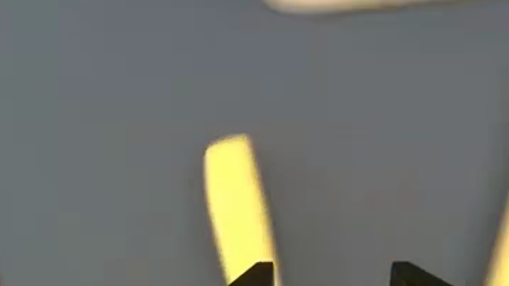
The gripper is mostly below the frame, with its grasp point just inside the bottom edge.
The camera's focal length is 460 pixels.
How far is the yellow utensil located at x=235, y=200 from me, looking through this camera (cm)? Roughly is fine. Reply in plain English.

About 17 centimeters.

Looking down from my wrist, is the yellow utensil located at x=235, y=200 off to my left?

yes

